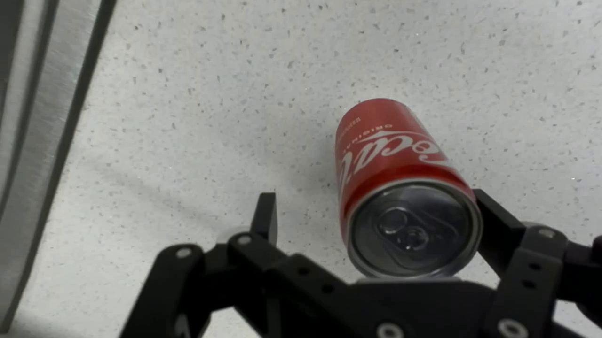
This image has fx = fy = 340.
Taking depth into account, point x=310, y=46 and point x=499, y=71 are 11.6 cm apart.
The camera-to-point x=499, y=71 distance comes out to 21.0 cm.
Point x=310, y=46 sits 20.7 cm from the camera.
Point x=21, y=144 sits 22.8 cm from the camera.
